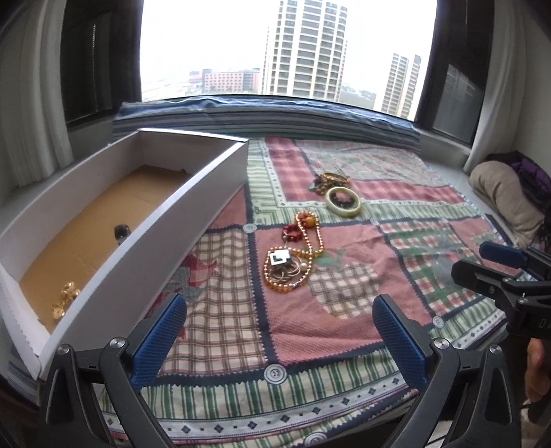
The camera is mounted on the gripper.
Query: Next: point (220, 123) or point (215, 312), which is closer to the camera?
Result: point (215, 312)
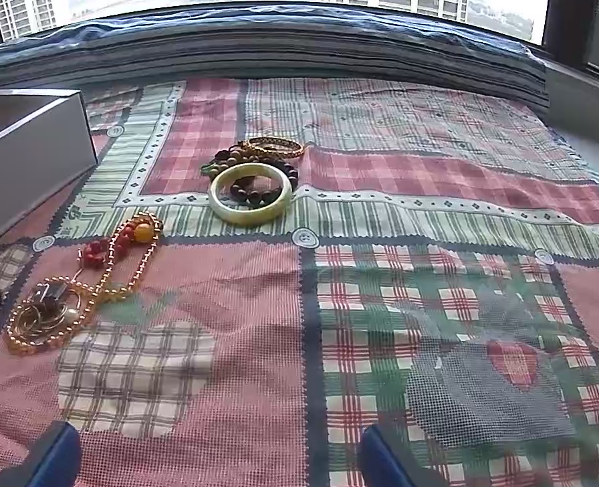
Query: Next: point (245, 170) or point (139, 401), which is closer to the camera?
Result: point (139, 401)
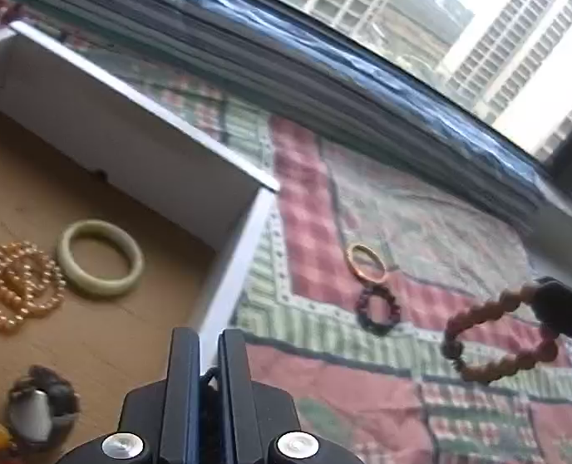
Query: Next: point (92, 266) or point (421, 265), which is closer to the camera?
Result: point (92, 266)
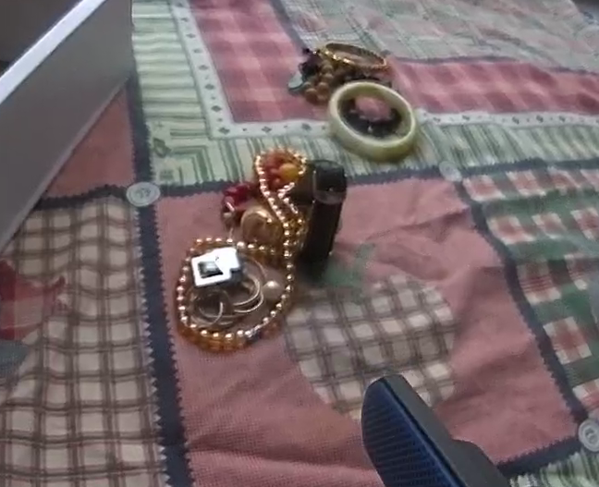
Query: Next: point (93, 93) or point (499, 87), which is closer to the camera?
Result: point (93, 93)
